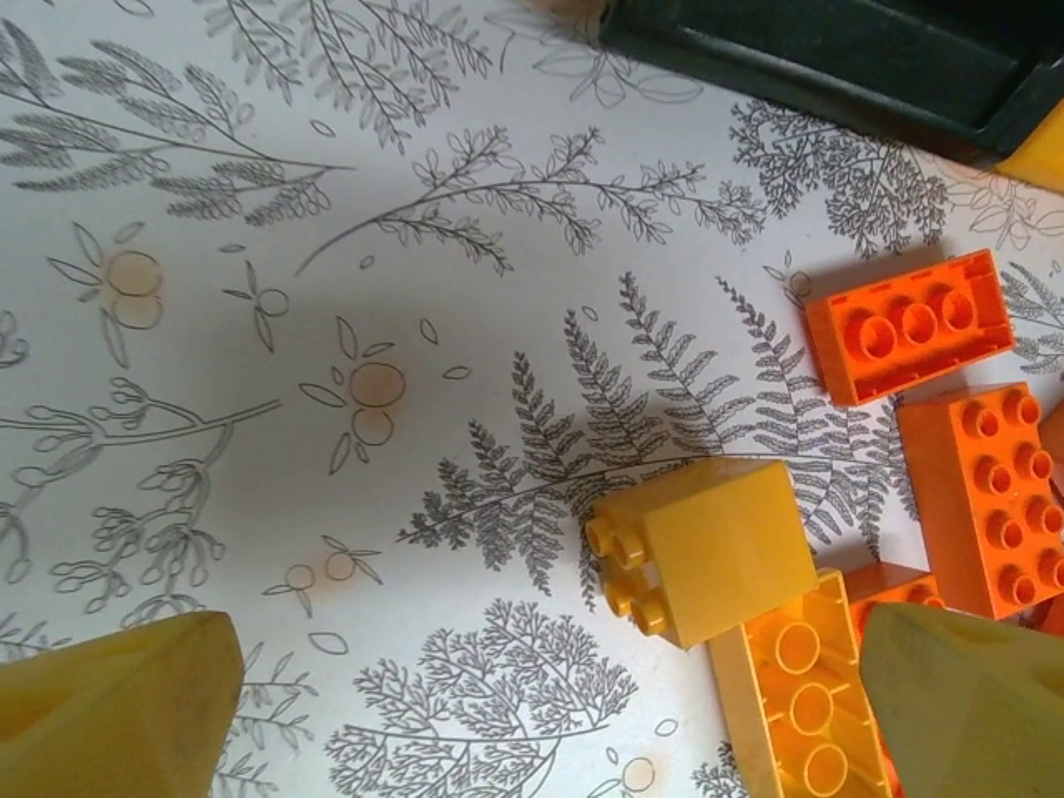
Q: Looking at the yellow brick seen at (x=715, y=549), how wide is it? Tell me briefly.
A: About 0.050 m across.
Q: What is the distance between the camera and the yellow brick seen at (x=715, y=549)? Answer in a sentence.
A: It's 0.143 m away.
Q: What's the depth of the flat yellow-orange brick seen at (x=798, y=699) in this frame? Answer in a sentence.
A: I'd say 0.164 m.
